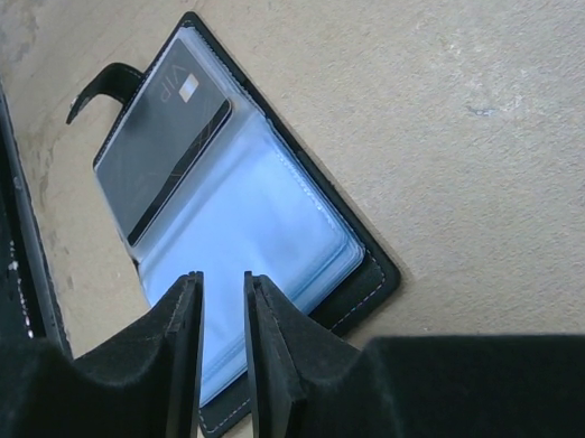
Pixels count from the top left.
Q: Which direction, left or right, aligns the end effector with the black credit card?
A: Left
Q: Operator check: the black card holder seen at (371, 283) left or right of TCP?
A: Right
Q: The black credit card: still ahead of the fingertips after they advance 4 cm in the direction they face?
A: Yes
